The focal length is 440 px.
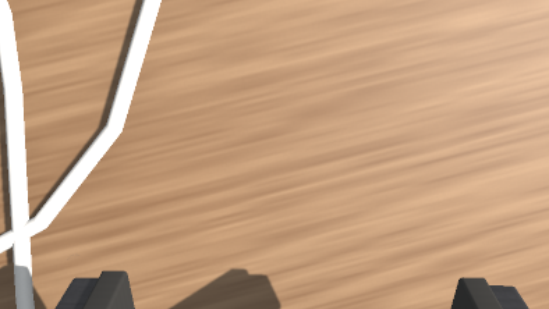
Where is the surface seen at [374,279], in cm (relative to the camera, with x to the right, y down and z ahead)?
(3.1, 3.9, 13.5)

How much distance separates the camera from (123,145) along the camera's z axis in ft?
0.408

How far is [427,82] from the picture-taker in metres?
0.131

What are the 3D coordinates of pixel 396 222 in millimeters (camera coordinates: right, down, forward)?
(37, 21, 134)

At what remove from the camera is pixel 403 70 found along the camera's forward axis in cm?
13.0

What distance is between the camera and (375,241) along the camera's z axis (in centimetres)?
13.4

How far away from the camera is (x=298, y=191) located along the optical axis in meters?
0.130

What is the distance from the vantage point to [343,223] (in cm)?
13.2

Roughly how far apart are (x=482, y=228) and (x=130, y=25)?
0.121m

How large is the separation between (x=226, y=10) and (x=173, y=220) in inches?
2.42

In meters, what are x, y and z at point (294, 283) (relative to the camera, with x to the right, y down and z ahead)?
(0.006, 0.040, 0.132)

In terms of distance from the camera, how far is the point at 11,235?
11.9 centimetres

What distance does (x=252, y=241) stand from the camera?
130mm

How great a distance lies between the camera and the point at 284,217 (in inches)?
5.14
